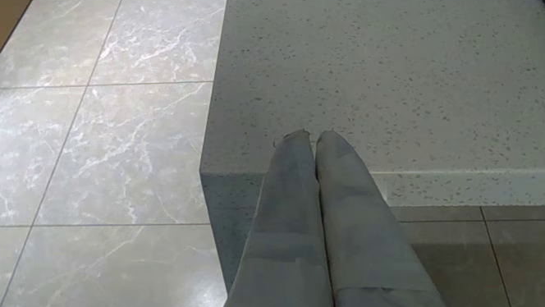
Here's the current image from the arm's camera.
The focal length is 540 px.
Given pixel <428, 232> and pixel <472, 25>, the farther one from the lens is pixel <428, 232>.
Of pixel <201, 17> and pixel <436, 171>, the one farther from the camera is pixel <201, 17>.
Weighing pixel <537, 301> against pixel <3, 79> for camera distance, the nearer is pixel <537, 301>.
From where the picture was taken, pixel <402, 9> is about 0.53 metres away.
